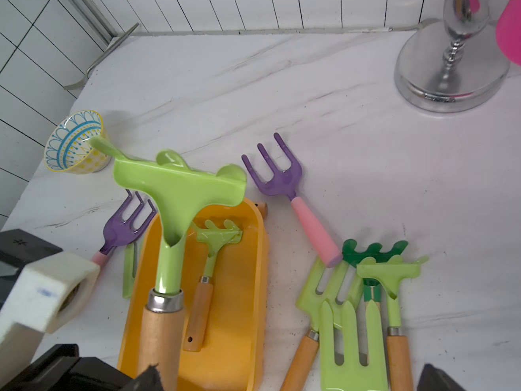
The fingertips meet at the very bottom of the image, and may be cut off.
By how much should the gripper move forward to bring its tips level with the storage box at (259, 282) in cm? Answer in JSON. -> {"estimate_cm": 17.8}
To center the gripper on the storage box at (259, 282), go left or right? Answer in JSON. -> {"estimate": "left"}
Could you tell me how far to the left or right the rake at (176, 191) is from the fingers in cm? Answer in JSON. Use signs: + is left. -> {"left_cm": 7.0}
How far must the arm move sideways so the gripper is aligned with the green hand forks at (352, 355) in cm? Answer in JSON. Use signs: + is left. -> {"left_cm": -6.1}
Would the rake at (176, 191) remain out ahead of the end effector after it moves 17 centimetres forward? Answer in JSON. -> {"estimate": false}
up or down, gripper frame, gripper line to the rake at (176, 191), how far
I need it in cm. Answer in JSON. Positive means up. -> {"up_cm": 3.8}
